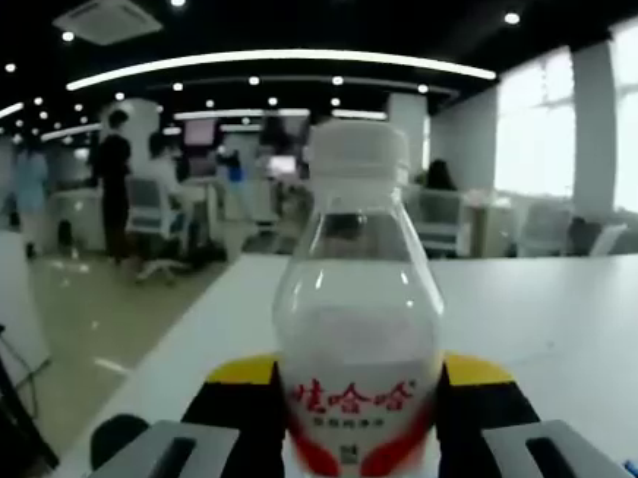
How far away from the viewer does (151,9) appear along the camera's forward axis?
2033mm

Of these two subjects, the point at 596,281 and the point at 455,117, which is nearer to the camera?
the point at 596,281

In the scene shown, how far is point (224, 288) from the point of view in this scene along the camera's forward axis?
739 millimetres

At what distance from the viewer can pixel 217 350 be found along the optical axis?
47.5cm

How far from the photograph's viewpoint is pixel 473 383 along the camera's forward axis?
0.08 m

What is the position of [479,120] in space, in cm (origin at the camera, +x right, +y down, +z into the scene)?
(253.6, -190.3, 424.4)

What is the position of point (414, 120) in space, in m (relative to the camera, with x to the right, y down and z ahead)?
(1.706, -2.153, 5.153)

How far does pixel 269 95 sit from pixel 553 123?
14.427ft

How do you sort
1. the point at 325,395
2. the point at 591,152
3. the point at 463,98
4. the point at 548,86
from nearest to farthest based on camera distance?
the point at 325,395
the point at 591,152
the point at 548,86
the point at 463,98

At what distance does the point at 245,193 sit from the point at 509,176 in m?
3.39

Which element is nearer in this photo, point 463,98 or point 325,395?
point 325,395

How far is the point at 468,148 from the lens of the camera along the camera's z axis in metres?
4.63

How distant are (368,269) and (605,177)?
10.265 ft

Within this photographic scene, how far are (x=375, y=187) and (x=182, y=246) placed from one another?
3.03 m

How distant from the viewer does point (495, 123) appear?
3.80 meters

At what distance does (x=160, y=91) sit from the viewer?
441.7 centimetres

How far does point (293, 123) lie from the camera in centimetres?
311.3
